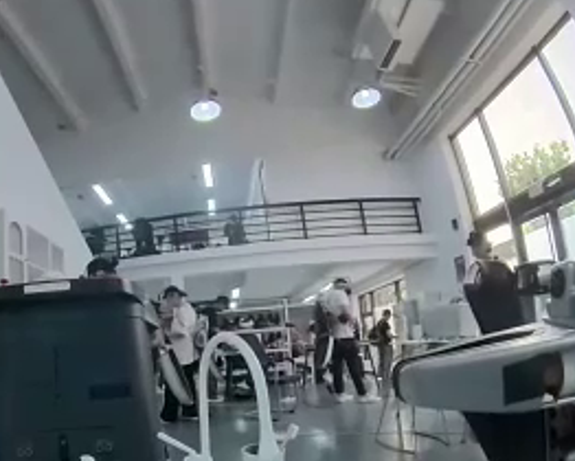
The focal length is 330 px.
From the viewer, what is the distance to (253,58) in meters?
5.729

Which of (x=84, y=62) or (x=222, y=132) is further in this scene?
(x=222, y=132)

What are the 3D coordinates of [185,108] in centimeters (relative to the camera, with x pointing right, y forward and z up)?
(-174.8, 633.4, 236.4)

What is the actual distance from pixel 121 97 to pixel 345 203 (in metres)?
4.489

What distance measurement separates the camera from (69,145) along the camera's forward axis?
5.758m

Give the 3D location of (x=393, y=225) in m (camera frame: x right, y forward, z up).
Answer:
(2.044, 6.987, 0.154)

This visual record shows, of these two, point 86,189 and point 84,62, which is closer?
point 84,62

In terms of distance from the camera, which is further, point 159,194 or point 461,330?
point 159,194

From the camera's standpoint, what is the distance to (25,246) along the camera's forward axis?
76.54 inches

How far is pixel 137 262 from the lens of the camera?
227.30 inches

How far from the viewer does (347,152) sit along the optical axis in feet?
23.334

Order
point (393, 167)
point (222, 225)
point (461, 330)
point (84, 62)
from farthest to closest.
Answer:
point (393, 167) → point (222, 225) → point (84, 62) → point (461, 330)

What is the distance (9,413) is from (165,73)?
20.060 ft

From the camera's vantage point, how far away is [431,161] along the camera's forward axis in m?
6.767

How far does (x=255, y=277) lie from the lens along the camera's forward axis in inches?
249.44

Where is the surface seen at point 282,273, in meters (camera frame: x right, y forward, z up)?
(-0.087, 6.427, -0.781)

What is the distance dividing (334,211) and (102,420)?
6394 mm

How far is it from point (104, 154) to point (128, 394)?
624.8 cm

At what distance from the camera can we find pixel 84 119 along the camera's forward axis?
5735 millimetres

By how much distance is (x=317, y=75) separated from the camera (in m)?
6.298

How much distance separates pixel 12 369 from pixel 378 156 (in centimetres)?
731.7

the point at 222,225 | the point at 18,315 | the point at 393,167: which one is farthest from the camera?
the point at 393,167

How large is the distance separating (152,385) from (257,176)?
615.5 centimetres
